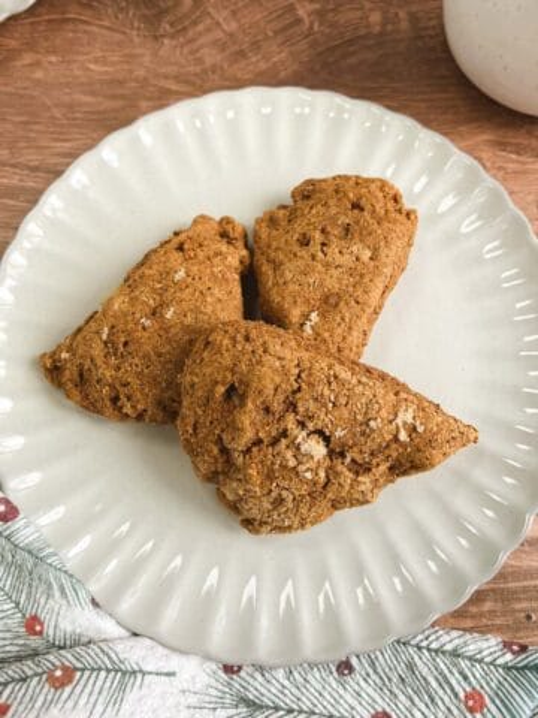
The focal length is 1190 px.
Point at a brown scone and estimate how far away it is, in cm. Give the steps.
Location: (301, 427)
Endpoints: (184, 403), (471, 442)
Span in pixels = √((471 − 184)² + (442 − 403)²) = 290 px
Real span ≈ 10.5 cm
Depth = focal length × real span ÷ span in pixels = 1190 × 10.5 ÷ 290 = 43.1 cm
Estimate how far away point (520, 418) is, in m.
0.488
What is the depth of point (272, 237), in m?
0.490
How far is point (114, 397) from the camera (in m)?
0.464
